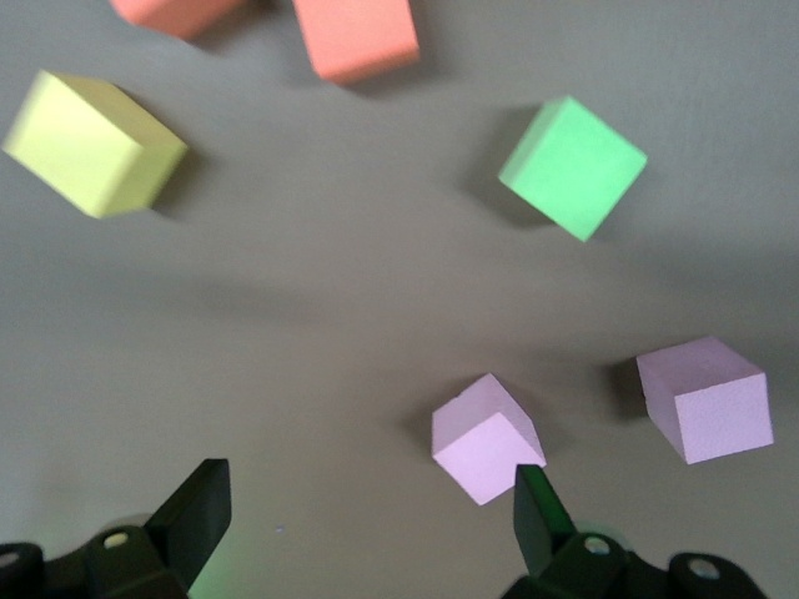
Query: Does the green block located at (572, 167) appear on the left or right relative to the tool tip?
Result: Right.
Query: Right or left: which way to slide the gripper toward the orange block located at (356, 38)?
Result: Left.
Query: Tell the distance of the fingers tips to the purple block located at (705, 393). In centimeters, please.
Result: Roughly 27.1 cm.
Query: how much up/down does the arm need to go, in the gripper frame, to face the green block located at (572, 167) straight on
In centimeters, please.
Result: 13.2 cm up.
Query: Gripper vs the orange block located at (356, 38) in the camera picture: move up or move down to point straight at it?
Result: Up.
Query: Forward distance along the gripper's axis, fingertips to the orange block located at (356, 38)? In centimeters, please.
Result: Roughly 12.2 cm.
